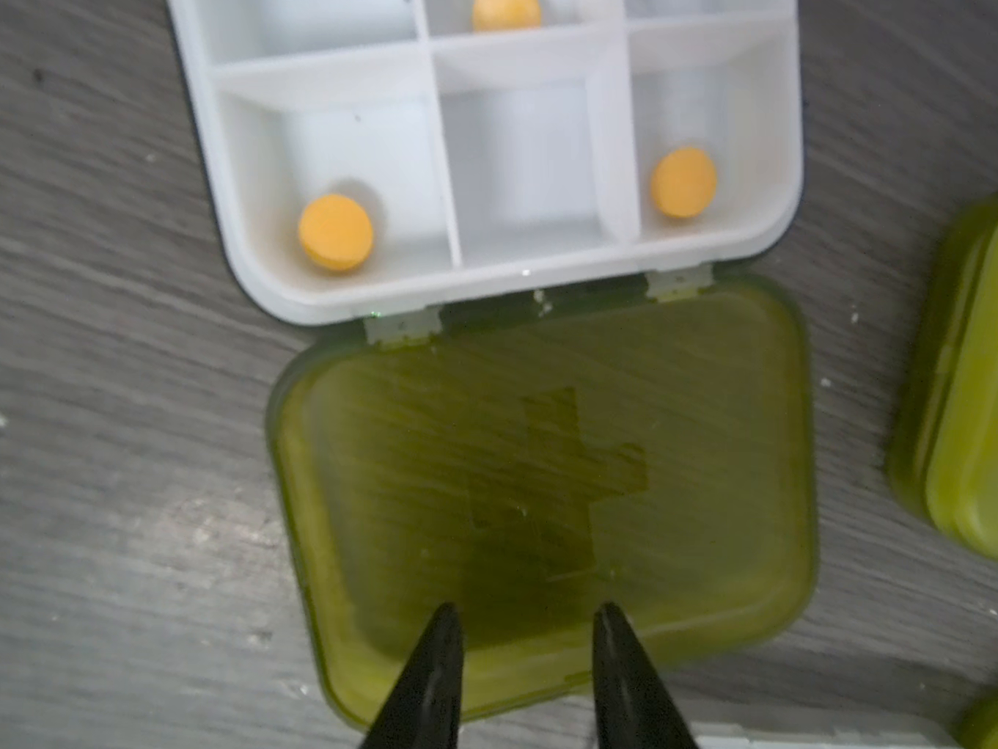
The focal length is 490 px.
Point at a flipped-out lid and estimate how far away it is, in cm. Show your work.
Pixel: (560, 459)
Edges: (291, 544), (810, 445)
Size in pixels = sqrt((810 - 291)**2 + (544 - 445)**2) = 528 px
Actual size ~ 10.8 cm
Depth = focal length * actual size / size in pixels = 490 * 10.8 / 528 = 10.0 cm
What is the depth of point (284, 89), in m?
0.08
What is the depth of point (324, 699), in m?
0.10
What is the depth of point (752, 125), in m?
0.09
